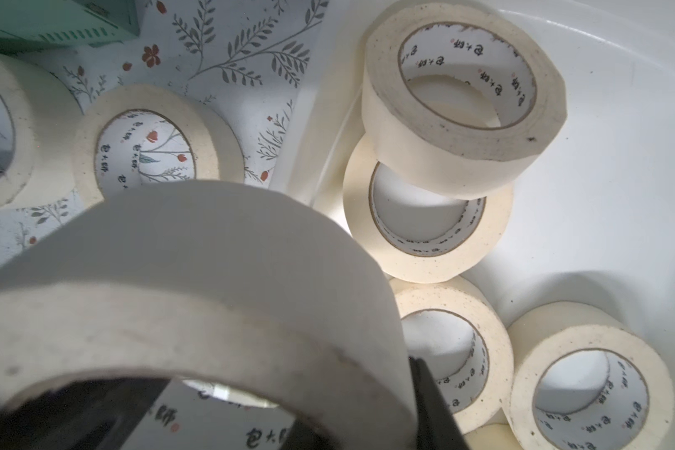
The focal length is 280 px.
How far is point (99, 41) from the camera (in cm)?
23.6
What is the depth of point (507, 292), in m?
0.24
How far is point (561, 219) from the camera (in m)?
0.23
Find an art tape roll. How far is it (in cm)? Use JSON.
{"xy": [609, 434], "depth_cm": 22.4}
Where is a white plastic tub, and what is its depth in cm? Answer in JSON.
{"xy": [648, 225], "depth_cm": 22.4}
